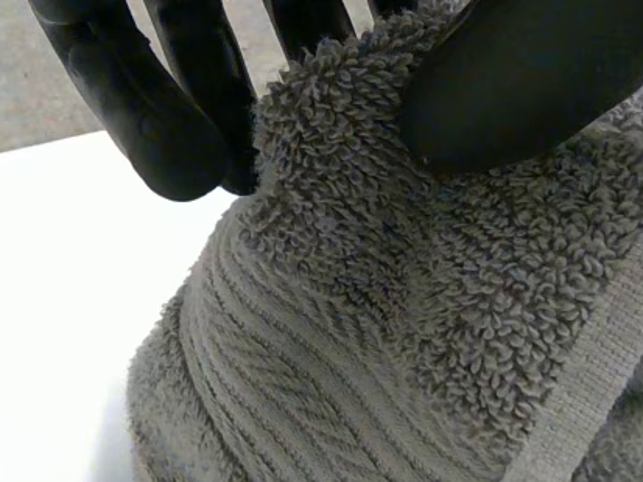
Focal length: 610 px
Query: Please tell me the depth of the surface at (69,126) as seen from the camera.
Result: Approximately 0.618 m
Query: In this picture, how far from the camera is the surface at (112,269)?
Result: Approximately 0.364 m
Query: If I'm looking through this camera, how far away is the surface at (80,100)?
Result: Approximately 0.610 m
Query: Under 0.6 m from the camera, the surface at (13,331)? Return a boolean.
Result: True
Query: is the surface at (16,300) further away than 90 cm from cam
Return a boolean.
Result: False
